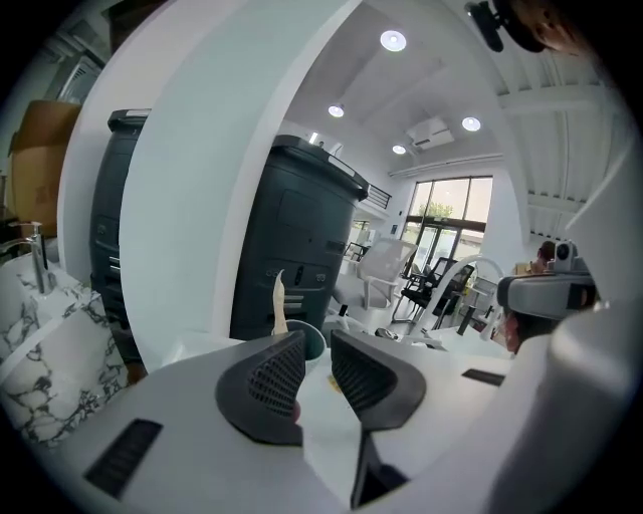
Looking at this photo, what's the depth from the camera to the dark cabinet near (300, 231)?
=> About 55.4 centimeters from the camera.
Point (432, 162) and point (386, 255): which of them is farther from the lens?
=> Point (432, 162) sits farther back.
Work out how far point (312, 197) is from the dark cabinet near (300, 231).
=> Around 13.4 centimeters, point to point.
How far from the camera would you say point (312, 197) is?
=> 53.5 centimeters or so.
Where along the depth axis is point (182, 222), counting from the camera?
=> 17.7 centimeters or so.
